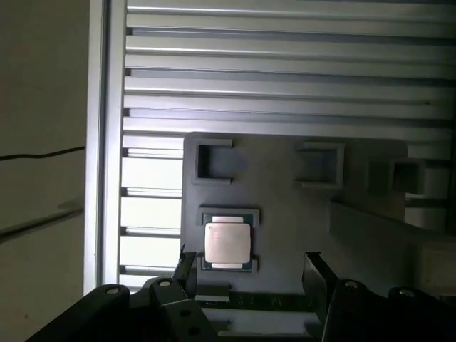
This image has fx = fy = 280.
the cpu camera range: 25.9 cm.
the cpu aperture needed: 4.3 cm.
